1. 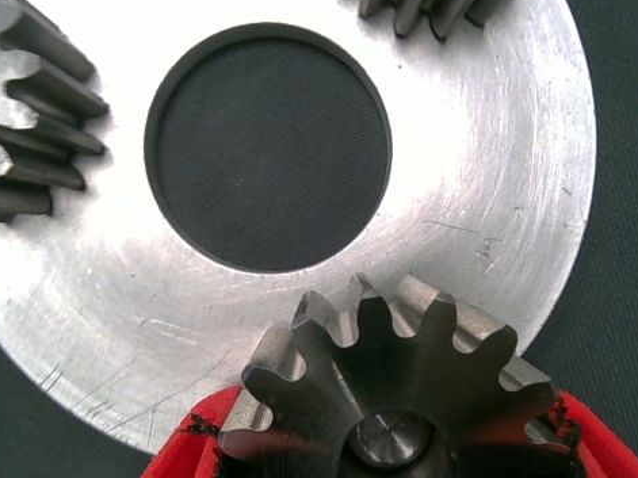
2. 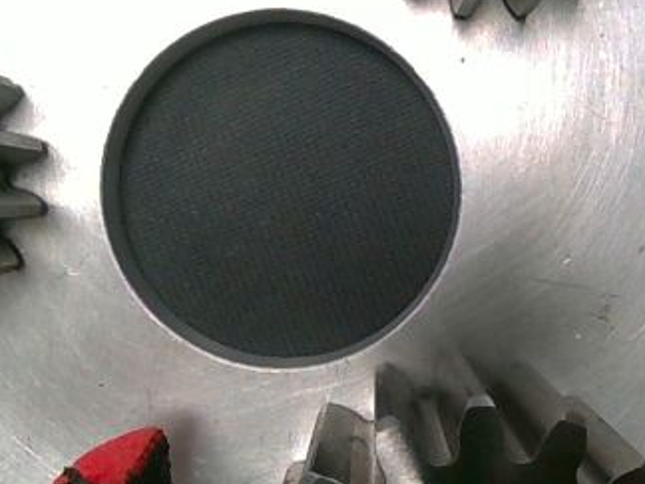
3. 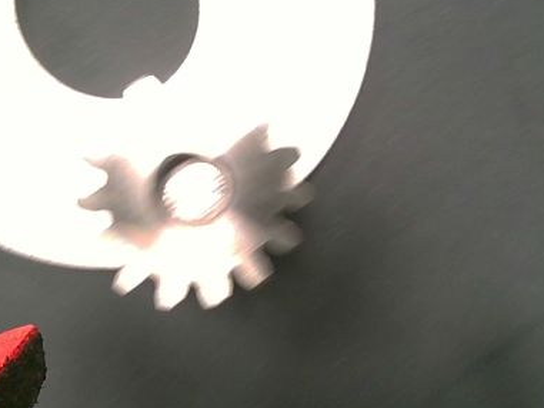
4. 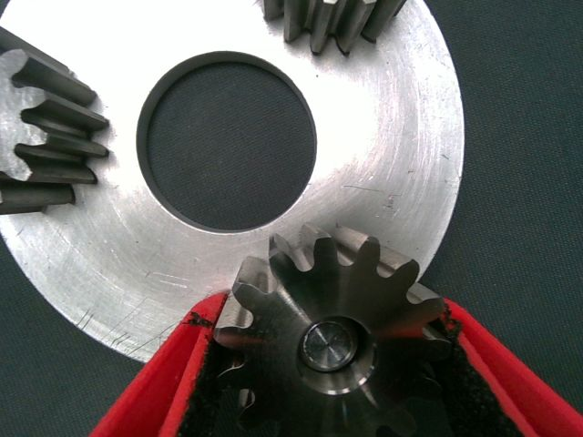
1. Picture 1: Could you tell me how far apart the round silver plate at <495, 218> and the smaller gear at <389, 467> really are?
0.058 m
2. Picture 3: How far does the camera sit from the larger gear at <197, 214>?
0.118 m
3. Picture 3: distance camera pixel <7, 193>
0.145 m
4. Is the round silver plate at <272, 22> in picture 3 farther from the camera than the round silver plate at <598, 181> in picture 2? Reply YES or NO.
YES
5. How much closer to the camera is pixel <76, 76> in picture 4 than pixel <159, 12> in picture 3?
0.054 m
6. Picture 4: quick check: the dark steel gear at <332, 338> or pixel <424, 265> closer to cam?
the dark steel gear at <332, 338>
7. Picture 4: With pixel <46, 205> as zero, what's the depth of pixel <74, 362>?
0.021 m
